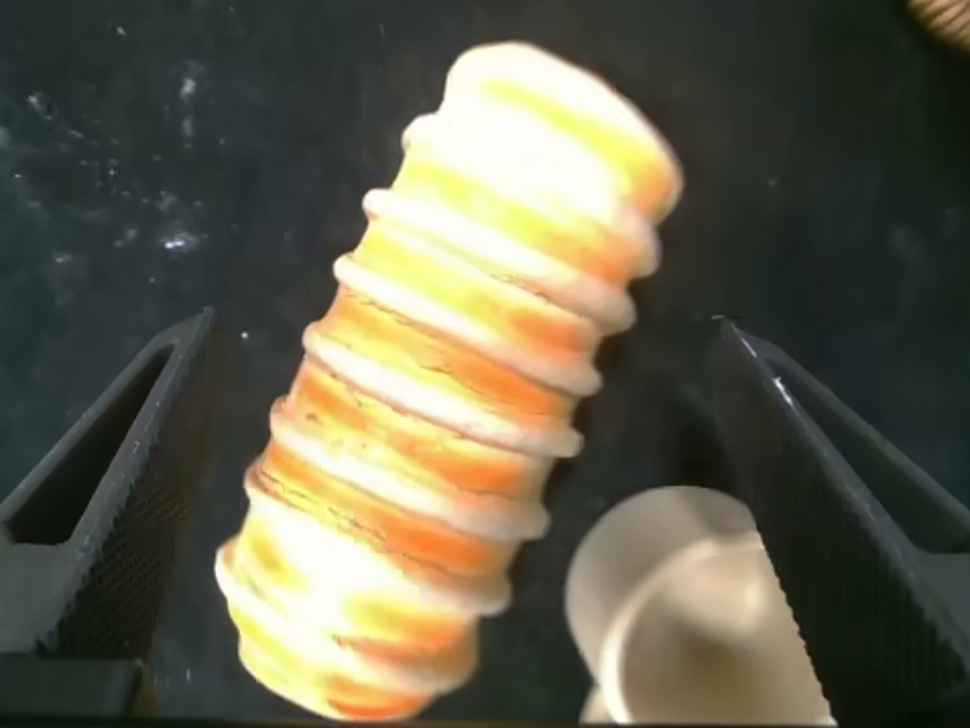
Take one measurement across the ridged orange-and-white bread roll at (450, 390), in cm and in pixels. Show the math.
Actual span ~ 6.2 cm
Endpoints: (308, 329), (580, 447)
Apparent span = sqrt((580 - 308)**2 + (447 - 329)**2) = 296 px
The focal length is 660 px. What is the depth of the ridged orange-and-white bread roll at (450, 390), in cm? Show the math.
Distance from the camera = focal length * actual span / apparent span = 660 * 6.2 / 296 = 13.8 cm
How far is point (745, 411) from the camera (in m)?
0.113
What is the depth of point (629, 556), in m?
0.147
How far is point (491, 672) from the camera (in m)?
0.173
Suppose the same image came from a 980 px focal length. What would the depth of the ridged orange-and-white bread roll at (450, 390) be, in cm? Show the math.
Distance from the camera = focal length * actual span / apparent span = 980 * 6.2 / 296 = 20.5 cm
